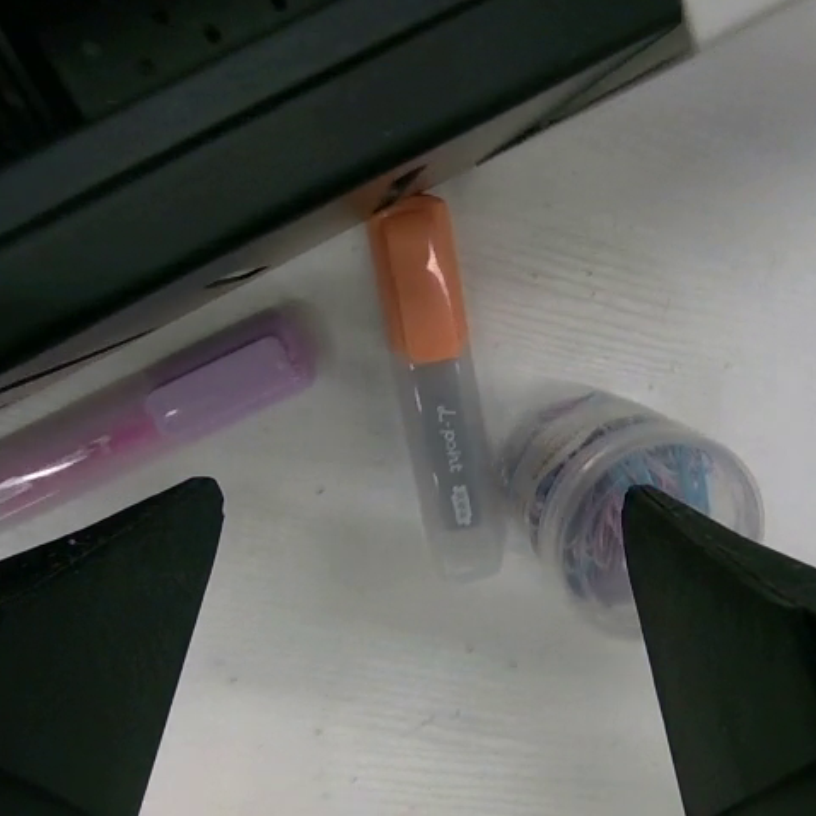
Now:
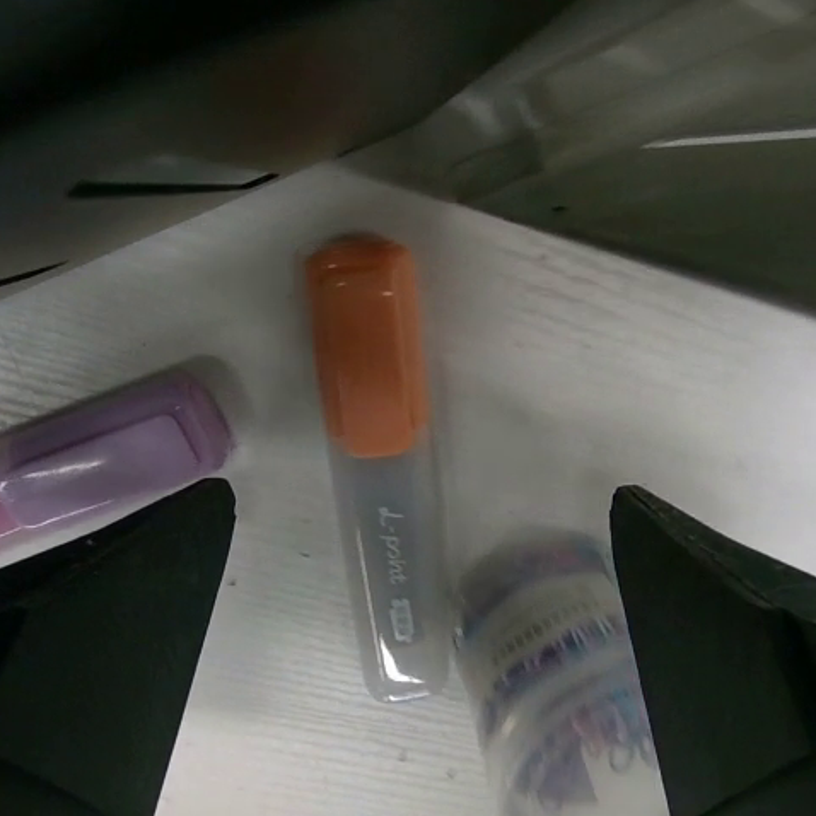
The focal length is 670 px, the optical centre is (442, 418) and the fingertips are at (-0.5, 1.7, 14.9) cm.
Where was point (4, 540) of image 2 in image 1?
[153, 449]
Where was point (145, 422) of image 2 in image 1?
[254, 343]
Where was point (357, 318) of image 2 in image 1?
[411, 251]
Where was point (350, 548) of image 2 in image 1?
[415, 447]
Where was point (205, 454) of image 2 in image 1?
[301, 366]
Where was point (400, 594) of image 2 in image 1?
[458, 482]
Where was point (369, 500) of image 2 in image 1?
[429, 398]
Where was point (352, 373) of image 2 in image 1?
[409, 296]
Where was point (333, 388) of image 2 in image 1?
[396, 307]
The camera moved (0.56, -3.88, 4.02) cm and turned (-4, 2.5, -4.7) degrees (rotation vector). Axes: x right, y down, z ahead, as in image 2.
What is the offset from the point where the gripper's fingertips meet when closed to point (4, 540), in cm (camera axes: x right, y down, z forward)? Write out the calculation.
Match in image 1: (153, 449)
Lens distortion: small
With the camera's turn undone = (153, 449) rotated by (4, -2.5, 4.7) degrees = (118, 377)
Parallax in y = 377 - 540 = -163 px
Pixels from centre = 377 - 418 = -41 px
Depth = (focal length × move down - pixels from centre × move ahead) / parallax = (670 × (-3.88) - (-41) × 4.02) / (-163) = (-2599.6 - (-164.82)) / (-163) = -2434.78 / (-163) = 14.9 cm
Right of the camera = (x - centre x) × depth / focal length = (4 - 442) × 14.9 / 670 = -9.7 cm
Down from the camera = (y - centre y) × depth / focal length = (540 - 418) × 14.9 / 670 = 2.7 cm
From the fingertips = (right, down, depth) - fingertips = (-9.7, 2.7, 14.9) - (-0.5, 1.7, 14.9) = (-9.2, 1.0, 0.0) cm
Between the fingers? no
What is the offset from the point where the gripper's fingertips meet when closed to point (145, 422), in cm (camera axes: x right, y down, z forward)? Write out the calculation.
Match in image 1: (254, 343)
Lens distortion: small
With the camera's turn undone = (254, 343) rotated by (4, -2.5, 4.7) degrees = (229, 277)
Parallax in y = 277 - 422 = -145 px
Pixels from centre = 277 - 418 = -141 px
Depth = (focal length × move down - pixels from centre × move ahead) / parallax = (670 × (-3.88) - (-141) × 4.02) / (-145) = (-2599.6 - (-566.82)) / (-145) = -2032.78 / (-145) = 14.0 cm
Right of the camera = (x - centre x) × depth / focal length = (145 - 442) × 14.0 / 670 = -6.2 cm
Down from the camera = (y - centre y) × depth / focal length = (422 - 418) × 14.0 / 670 = 0.1 cm
From the fingertips = (right, down, depth) - fingertips = (-6.2, 0.1, 14.0) - (-0.5, 1.7, 14.9) = (-5.7, -1.6, -0.9) cm
Between the fingers? no
